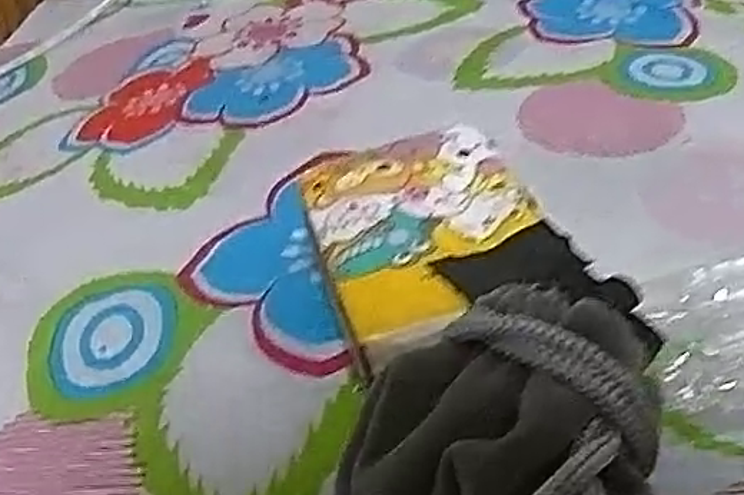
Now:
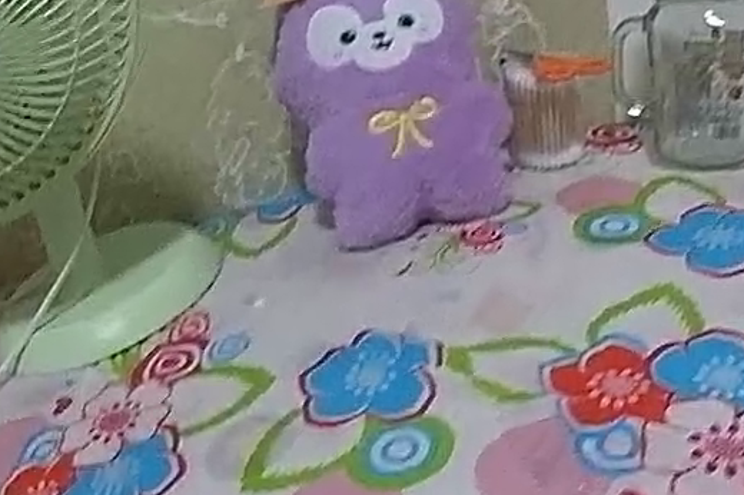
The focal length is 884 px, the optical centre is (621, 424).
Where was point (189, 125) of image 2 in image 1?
out of view
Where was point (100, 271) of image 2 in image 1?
out of view
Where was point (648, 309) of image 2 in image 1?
out of view
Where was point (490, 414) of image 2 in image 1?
out of view
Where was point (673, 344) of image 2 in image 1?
out of view
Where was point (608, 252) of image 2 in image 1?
out of view
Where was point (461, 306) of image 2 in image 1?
out of view
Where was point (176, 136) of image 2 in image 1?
out of view
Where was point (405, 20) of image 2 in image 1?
out of view
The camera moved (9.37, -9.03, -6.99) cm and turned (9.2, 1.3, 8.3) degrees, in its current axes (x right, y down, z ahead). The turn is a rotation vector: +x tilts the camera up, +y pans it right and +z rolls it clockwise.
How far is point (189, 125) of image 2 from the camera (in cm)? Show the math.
Same point in image 1: out of view, so can't triangulate
Depth: about 59.3 cm
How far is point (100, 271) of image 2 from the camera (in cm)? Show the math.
Same point in image 1: out of view, so can't triangulate
Depth: about 51.0 cm
